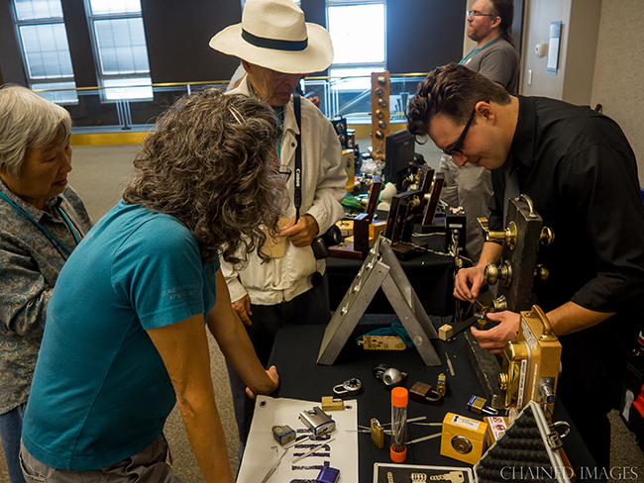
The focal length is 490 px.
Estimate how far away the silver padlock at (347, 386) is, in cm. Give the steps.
Endpoints: (333, 393), (361, 381)
Actual size ≈ 8.4 cm
Size in the image = √((361 − 333)² + (393 − 381)²) = 30 px
Distance from the camera = focal length × actual size / size in the image = 490 × 8.4 / 30 = 137.2 cm
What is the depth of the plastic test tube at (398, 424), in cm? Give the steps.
Endpoints: (400, 386), (398, 463)
Actual size ≈ 17.3 cm
Size in the image = √((400 − 398)² + (463 − 386)²) = 77 px
Distance from the camera = focal length × actual size / size in the image = 490 × 17.3 / 77 = 110.1 cm
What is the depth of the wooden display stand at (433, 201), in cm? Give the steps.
Endpoints: (438, 172), (438, 231)
Actual size ≈ 34.1 cm
Size in the image = 231 − 172 = 59 px
Distance from the camera = focal length × actual size / size in the image = 490 × 34.1 / 59 = 283.2 cm
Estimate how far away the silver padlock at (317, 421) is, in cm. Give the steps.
Endpoints: (305, 410), (327, 434)
Actual size ≈ 8.2 cm
Size in the image = √((327 − 305)² + (434 − 410)²) = 33 px
Distance from the camera = focal length × actual size / size in the image = 490 × 8.2 / 33 = 121.8 cm
